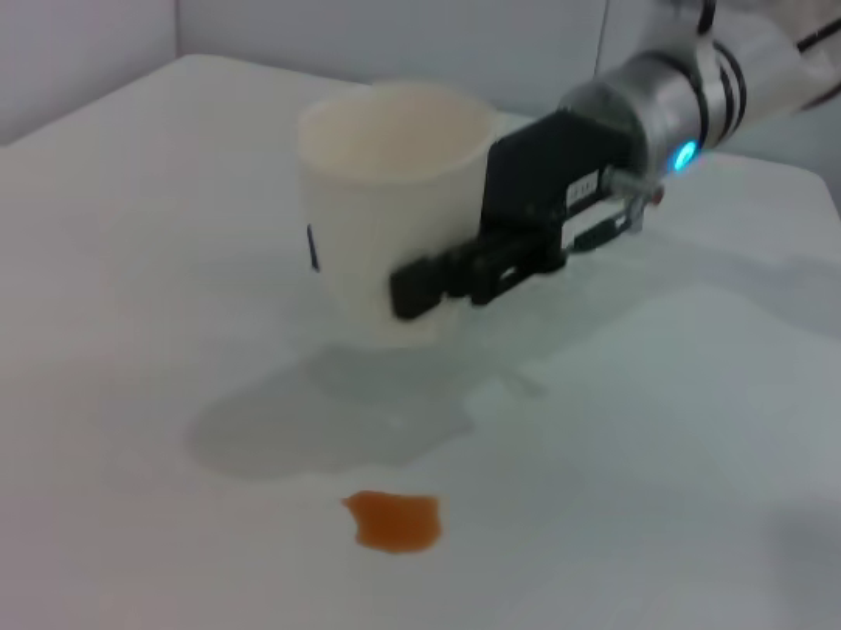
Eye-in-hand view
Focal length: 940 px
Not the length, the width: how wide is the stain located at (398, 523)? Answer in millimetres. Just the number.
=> 34
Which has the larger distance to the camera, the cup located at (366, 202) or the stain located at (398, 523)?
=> stain
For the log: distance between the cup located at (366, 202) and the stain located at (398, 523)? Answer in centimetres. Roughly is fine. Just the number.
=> 13
